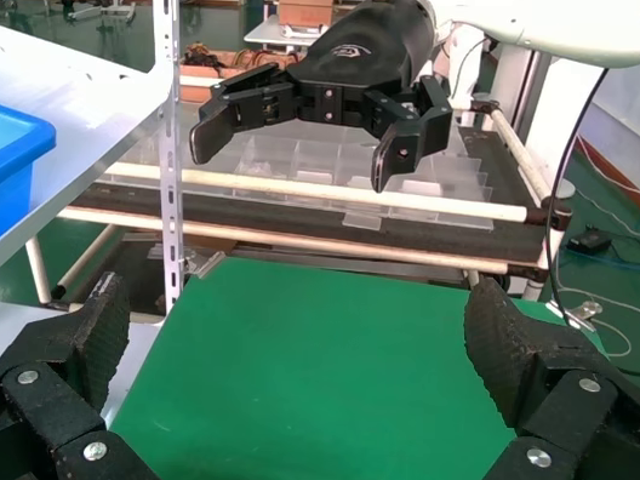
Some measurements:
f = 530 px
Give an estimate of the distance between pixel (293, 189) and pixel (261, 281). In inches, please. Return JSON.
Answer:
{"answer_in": 9.0}
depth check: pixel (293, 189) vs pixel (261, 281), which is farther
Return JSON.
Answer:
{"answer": "pixel (293, 189)"}
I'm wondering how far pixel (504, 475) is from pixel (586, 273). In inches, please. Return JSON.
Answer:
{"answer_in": 106.6}
